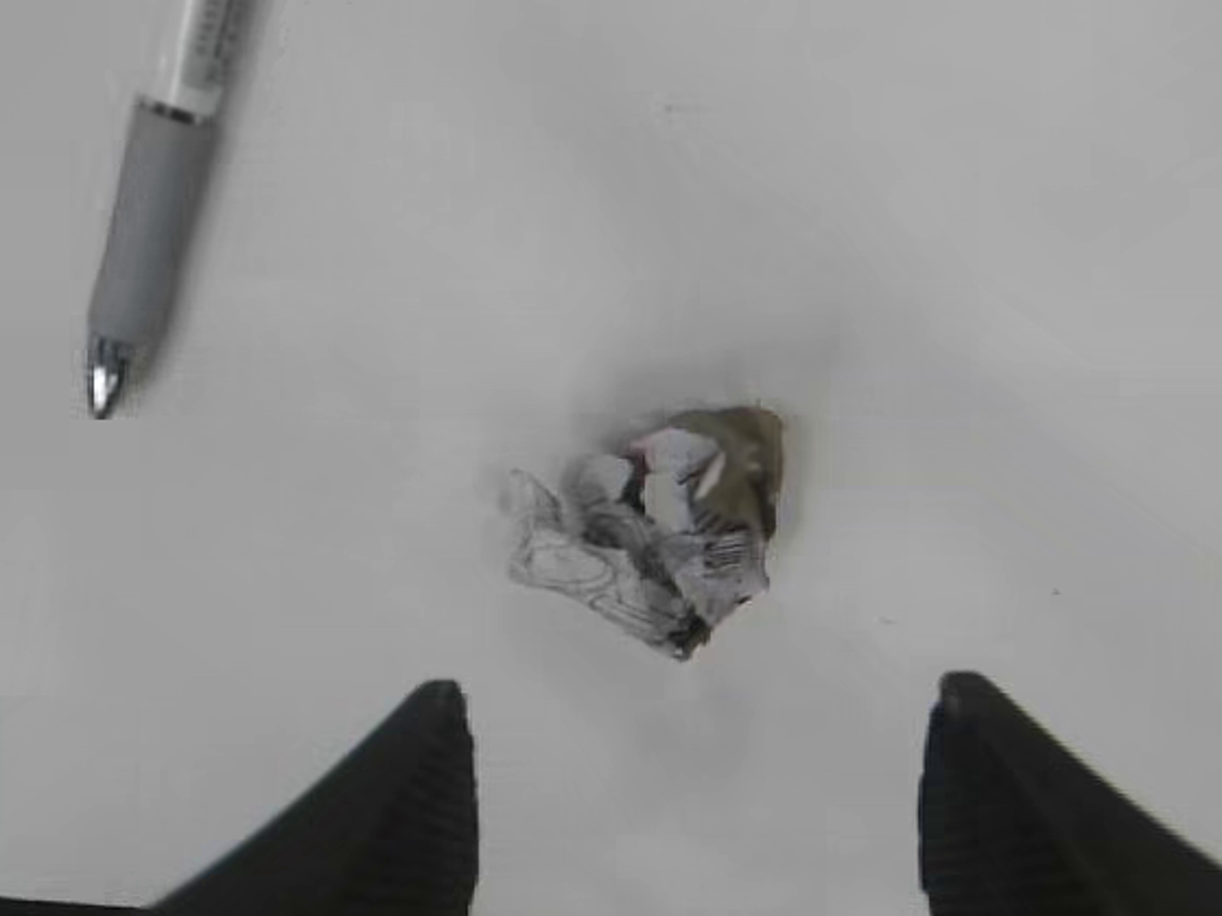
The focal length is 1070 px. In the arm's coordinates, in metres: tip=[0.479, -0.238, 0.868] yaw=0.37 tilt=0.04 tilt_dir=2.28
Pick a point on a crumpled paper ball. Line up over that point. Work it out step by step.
Crumpled paper ball: at (645, 521)
Going straight down, the gripper lands at: (690, 480)
Gap right in the picture ≈ -0.008 m
Gap up in the picture ≈ -0.007 m
Picture right, in the arm's axes = (cos(yaw), sin(yaw)) = (cos(0.37), sin(0.37)) = (0.932, 0.362)
Picture up, in the arm's axes = (-sin(yaw), cos(yaw)) = (-0.362, 0.932)
Move = gap right × picture right + gap up × picture up = -0.008 × (0.932, 0.362) + (-0.007) × (-0.362, 0.932) = (-0.005, -0.009) m
New position = tip + move = (0.479, -0.238) + (-0.005, -0.009) = (0.474, -0.247) m
Length of the move = √((-0.005)² + (-0.009)²) = 0.010 m
Lined up already (within 0.02 m)? 0.010 < 0.02, so yes
